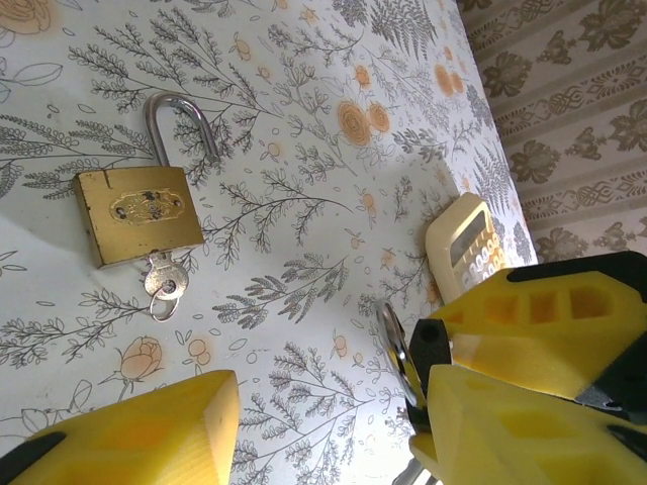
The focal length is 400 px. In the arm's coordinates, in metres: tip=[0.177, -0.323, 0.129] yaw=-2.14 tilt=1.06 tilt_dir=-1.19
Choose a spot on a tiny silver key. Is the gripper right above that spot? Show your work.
Tiny silver key: at (162, 283)
Going straight down, the gripper lands at: (144, 386)
Gap right in the image ≈ 0.001 m
Gap up in the image ≈ 0.046 m
Image right, in the arm's axes = (cos(yaw), sin(yaw)) = (cos(-2.14), sin(-2.14)) = (-0.539, -0.842)
Image up, in the arm's axes = (-sin(yaw), cos(yaw)) = (0.842, -0.539)
Move = gap right × image right + gap up × image up = 0.001 × (-0.539, -0.842) + 0.046 × (0.842, -0.539) = (0.038, -0.026) m
New position = tip + move = (0.177, -0.323) + (0.038, -0.026) = (0.215, -0.349) m
Length of the move = √(0.038² + (-0.026)²) = 0.046 m
Lined up (within 0.02 m)? 0.046 ≥ 0.02, so no
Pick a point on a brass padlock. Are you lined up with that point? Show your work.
Brass padlock: at (139, 215)
Going straight down, the gripper lands at: (144, 386)
Gap right in the image ≈ -0.019 m
Gap up in the image ≈ 0.069 m
Image right, in the arm's axes = (cos(yaw), sin(yaw)) = (cos(-2.14), sin(-2.14)) = (-0.539, -0.842)
Image up, in the arm's axes = (-sin(yaw), cos(yaw)) = (0.842, -0.539)
Move = gap right × image right + gap up × image up = -0.019 × (-0.539, -0.842) + 0.069 × (0.842, -0.539) = (0.068, -0.021) m
New position = tip + move = (0.177, -0.323) + (0.068, -0.021) = (0.245, -0.344) m
Length of the move = √(0.068² + (-0.021)²) = 0.071 m
Lined up (within 0.02 m)? 0.071 ≥ 0.02, so no
